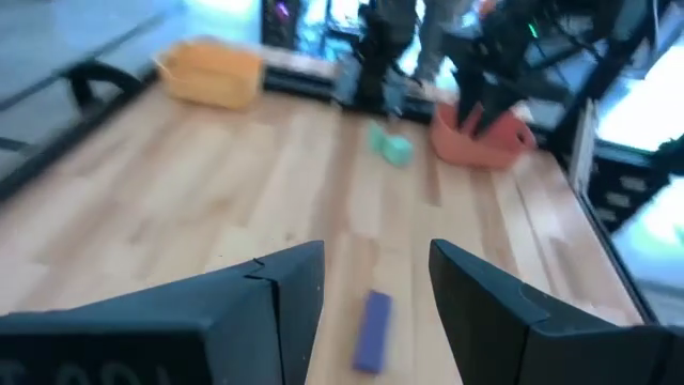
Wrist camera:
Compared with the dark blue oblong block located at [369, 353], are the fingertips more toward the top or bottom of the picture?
top
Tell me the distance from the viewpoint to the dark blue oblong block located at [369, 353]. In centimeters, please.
30.4
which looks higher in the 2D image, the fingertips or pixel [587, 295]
the fingertips
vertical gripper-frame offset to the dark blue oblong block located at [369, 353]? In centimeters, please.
down 17.9
